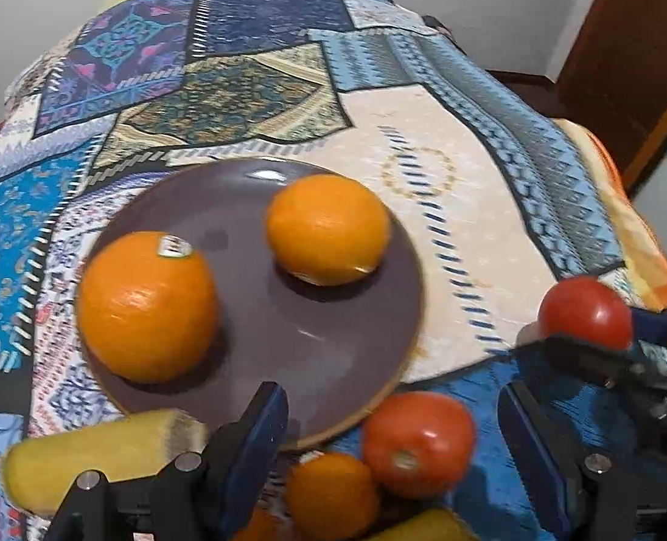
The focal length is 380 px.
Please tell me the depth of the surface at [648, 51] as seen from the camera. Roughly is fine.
108 centimeters.

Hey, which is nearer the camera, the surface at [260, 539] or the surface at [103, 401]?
The surface at [260, 539].

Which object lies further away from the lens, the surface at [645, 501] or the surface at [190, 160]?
The surface at [190, 160].

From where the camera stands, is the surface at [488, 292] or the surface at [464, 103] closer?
The surface at [488, 292].

